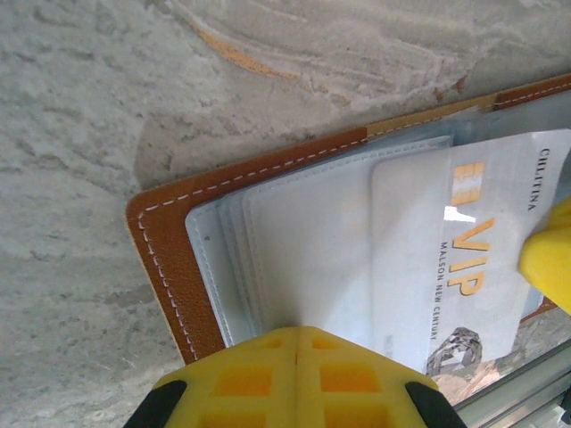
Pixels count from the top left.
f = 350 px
(1) Using depth, how far is the spot at pixel (245, 256) from the spot at pixel (387, 196)? No need to be exact. Answer in a sentence.
Solution: The spot at pixel (245, 256) and the spot at pixel (387, 196) sit about 4 cm from each other.
(2) How far away does the spot at pixel (285, 388) sit from the point where this was shot? No need to be exact. Answer in a sentence.
Solution: The spot at pixel (285, 388) has a depth from the camera of 6 cm.
(3) Please report the distance between the lens and the spot at pixel (311, 259). No need to be exact. Answer in a sentence.
Solution: The spot at pixel (311, 259) appears at a camera distance of 8 cm.
(4) Depth estimate for the spot at pixel (387, 196), please. No need to be exact. Answer in a sentence.
Solution: Along the camera's viewing axis, the spot at pixel (387, 196) is 9 cm out.
(5) Estimate the camera's range to the spot at pixel (245, 256). No need to be exact. Answer in a sentence.
Solution: The z-distance from the camera to the spot at pixel (245, 256) is 8 cm.
